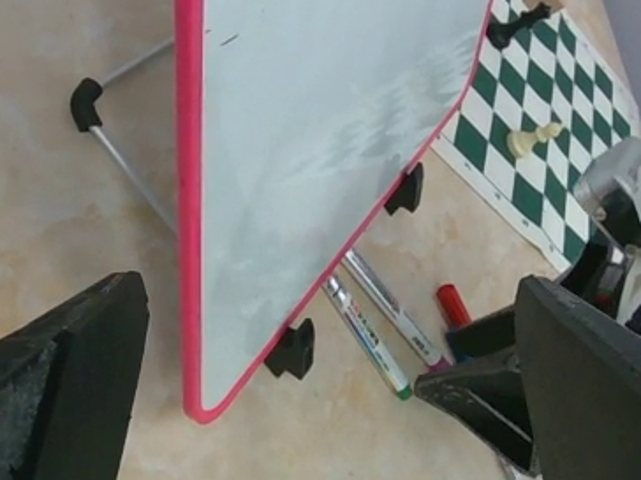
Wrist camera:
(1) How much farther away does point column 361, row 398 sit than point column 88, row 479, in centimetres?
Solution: 31 cm
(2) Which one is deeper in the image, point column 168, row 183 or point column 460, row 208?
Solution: Point column 460, row 208
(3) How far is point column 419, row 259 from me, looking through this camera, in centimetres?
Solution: 50 cm
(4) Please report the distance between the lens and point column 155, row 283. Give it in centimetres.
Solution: 35 cm
